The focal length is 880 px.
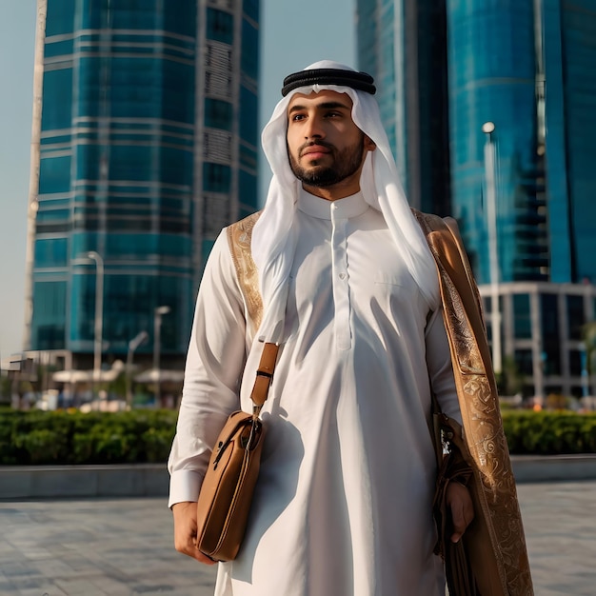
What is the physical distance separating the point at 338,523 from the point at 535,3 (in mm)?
72191

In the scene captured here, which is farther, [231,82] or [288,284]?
[231,82]

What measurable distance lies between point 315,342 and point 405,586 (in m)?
0.57

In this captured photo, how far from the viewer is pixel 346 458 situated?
76.7 inches

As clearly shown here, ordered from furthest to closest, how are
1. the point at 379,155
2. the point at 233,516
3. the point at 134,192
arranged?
the point at 134,192
the point at 379,155
the point at 233,516

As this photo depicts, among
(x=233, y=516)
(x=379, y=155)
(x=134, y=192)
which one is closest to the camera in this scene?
(x=233, y=516)

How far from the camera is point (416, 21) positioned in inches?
2958

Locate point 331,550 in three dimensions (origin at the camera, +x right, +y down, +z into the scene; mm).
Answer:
(74, 551, 1917)

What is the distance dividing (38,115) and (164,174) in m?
10.7

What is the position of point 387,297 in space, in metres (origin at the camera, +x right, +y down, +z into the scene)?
(0.21, 0.00, 2.08)

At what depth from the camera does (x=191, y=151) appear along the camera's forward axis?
66000 millimetres

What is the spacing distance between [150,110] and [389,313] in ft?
214

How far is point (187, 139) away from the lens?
6575 centimetres

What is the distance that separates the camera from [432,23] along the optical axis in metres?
76.2

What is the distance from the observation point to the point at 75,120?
64.0 meters

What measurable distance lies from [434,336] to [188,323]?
213ft

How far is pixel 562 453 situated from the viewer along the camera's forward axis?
14.1 metres

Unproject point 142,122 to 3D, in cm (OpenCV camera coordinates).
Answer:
(-1143, -1289, 6450)

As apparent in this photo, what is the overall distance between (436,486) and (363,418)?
25cm

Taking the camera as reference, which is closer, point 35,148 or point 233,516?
point 233,516

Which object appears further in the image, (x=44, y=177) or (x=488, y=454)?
(x=44, y=177)

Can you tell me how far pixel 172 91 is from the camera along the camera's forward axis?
215 feet

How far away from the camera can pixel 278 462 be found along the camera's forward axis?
2.01 metres
